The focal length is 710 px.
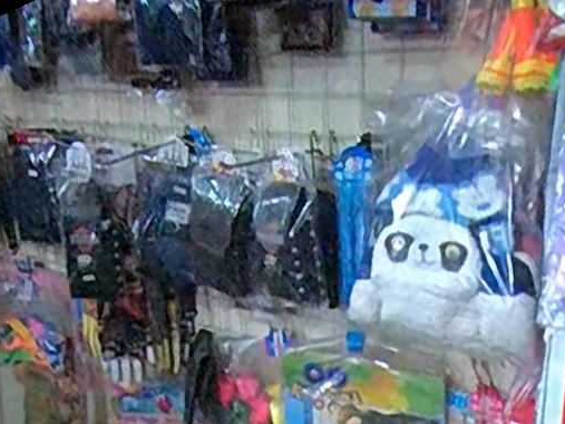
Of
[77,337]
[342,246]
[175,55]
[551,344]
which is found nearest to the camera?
[551,344]

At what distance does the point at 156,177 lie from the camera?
1.135 metres

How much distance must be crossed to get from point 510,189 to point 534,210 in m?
0.033

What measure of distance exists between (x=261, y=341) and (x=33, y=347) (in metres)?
0.553

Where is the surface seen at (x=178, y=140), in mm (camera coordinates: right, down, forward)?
(-157, -109, 1081)

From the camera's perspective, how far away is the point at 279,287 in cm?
101.1

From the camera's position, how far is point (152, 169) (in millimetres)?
1119

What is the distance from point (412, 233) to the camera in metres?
0.785

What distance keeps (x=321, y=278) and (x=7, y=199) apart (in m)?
0.755

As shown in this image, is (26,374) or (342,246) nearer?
(342,246)

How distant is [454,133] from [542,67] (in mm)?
114

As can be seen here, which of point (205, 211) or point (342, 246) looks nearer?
point (342, 246)

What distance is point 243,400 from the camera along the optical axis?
45.30 inches

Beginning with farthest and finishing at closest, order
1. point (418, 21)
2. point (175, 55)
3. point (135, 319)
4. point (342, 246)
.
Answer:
1. point (135, 319)
2. point (175, 55)
3. point (342, 246)
4. point (418, 21)

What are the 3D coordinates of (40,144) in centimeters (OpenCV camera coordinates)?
(-42.3, -11.8, 125.3)

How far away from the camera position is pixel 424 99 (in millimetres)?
837

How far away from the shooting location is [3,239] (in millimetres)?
1487

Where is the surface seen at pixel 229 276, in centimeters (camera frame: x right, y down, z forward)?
(-8.5, 10.2, 113.7)

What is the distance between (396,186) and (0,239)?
983 mm

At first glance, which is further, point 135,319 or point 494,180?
point 135,319

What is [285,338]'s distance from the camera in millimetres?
1089

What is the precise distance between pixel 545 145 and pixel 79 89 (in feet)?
2.617

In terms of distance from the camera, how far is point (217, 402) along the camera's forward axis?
3.896ft
